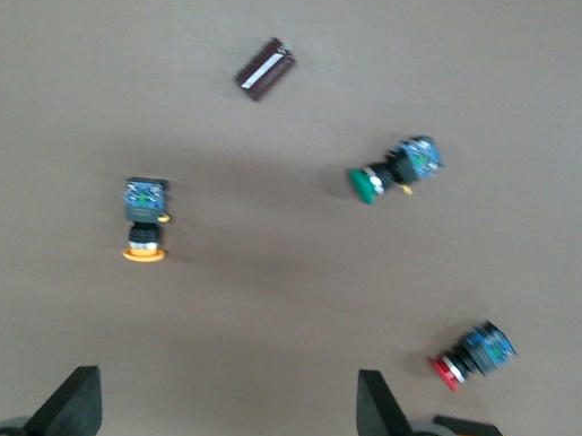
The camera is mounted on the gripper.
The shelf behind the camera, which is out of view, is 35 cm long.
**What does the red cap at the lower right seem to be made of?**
Shiny plastic

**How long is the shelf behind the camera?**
The shelf behind the camera is 35 cm long.

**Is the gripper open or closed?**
The gripper is open, with a wide gap between its two dark fingers.

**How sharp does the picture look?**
The picture is a little soft and blurry, so fine details are hard to make out.

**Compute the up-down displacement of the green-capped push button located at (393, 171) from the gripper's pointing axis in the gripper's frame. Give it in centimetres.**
up by 7.6 centimetres

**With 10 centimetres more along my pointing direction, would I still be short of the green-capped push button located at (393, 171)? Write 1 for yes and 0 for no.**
1

